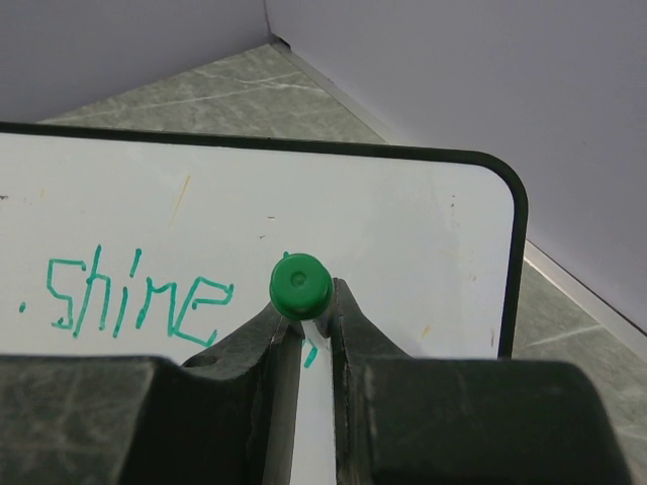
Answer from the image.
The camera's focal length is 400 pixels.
estimated depth of the spot at pixel x=488, y=158 ... 0.173 meters
estimated depth of the spot at pixel x=408, y=343 ... 0.176 meters
estimated depth of the spot at pixel x=190, y=151 ... 0.194 meters
estimated depth of the spot at pixel x=547, y=388 ... 0.033 meters
estimated depth of the spot at pixel x=464, y=259 ... 0.174 meters
estimated depth of the spot at pixel x=181, y=429 ... 0.041 meters
depth reading for the spot at pixel x=37, y=263 ... 0.208 meters
